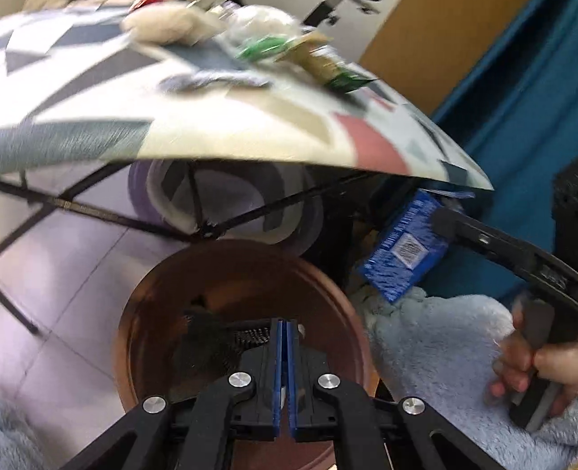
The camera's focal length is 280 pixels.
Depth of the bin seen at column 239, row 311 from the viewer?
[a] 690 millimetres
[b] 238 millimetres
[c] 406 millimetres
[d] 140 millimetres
[c]

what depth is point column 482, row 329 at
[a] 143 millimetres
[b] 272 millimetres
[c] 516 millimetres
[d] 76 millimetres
[b]

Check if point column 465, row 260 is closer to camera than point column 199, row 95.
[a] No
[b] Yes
[a]

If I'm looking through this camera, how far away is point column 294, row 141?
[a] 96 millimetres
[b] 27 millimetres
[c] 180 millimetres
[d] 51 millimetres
[c]

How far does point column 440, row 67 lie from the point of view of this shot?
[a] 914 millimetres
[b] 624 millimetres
[b]

